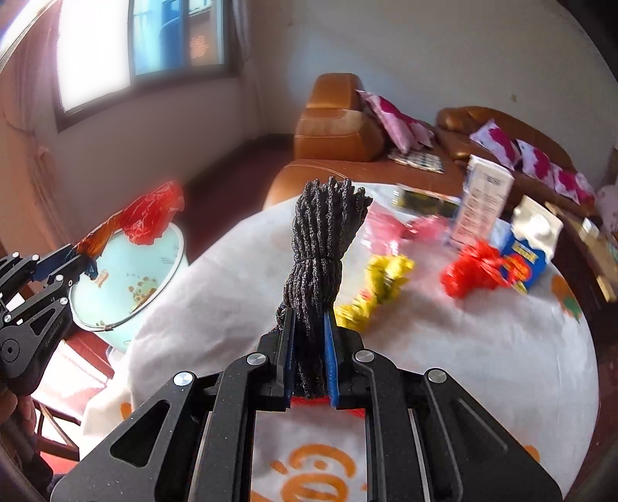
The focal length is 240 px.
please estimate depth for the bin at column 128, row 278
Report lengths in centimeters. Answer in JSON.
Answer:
{"estimate_cm": 38.0}
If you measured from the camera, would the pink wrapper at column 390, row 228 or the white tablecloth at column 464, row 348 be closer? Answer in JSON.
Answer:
{"estimate": "white tablecloth"}
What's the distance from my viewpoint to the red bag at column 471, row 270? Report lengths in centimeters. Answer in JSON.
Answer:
{"estimate_cm": 21.5}
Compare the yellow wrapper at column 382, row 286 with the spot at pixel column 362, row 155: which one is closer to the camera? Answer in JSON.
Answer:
{"estimate": "yellow wrapper at column 382, row 286"}
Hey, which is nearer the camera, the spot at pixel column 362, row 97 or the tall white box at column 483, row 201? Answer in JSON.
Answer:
{"estimate": "tall white box at column 483, row 201"}
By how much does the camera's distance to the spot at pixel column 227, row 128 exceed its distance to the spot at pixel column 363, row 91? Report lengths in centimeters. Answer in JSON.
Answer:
{"estimate_cm": 80.9}
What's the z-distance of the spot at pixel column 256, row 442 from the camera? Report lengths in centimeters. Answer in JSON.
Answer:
{"estimate_cm": 13.0}
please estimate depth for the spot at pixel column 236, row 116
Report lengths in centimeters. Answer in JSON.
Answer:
{"estimate_cm": 206.6}
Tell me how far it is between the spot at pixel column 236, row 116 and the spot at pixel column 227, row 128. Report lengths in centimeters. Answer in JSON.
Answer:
{"estimate_cm": 20.5}
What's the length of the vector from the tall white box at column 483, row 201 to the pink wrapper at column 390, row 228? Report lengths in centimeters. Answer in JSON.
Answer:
{"estimate_cm": 13.1}
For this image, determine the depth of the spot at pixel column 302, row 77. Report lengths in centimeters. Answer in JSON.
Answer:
{"estimate_cm": 204.6}
